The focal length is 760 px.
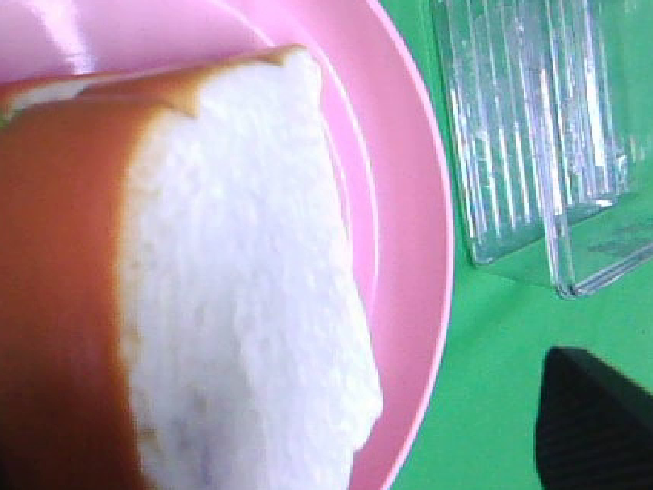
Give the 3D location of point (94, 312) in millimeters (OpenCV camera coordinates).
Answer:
(-24, 7, 78)

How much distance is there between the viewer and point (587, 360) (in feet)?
0.376

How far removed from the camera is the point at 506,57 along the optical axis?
32.7cm

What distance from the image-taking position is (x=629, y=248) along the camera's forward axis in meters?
0.333

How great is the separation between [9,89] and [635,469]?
15.5 centimetres

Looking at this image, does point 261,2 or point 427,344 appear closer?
point 261,2

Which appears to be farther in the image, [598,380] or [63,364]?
[598,380]

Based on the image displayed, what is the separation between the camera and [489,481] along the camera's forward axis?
34.1 centimetres

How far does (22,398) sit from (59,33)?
0.465 ft

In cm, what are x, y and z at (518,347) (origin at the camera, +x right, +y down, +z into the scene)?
(8.7, 4.6, 35.1)

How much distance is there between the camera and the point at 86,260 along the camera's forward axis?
78mm

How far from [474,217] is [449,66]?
6.4 centimetres

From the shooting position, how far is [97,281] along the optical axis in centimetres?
7.8

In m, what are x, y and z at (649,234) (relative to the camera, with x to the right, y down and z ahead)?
(0.145, -0.005, 0.349)

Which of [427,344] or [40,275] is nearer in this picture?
[40,275]

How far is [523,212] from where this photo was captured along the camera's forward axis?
0.336 meters

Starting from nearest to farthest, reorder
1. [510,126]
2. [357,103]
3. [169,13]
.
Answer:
[169,13], [357,103], [510,126]

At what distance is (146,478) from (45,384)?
1.5 centimetres

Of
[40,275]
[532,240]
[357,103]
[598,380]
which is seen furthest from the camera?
[532,240]

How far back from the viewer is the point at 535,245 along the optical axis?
0.300 meters

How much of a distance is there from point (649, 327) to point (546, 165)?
190 millimetres

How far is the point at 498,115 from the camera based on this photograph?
0.324 m

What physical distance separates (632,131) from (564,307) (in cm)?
10.2
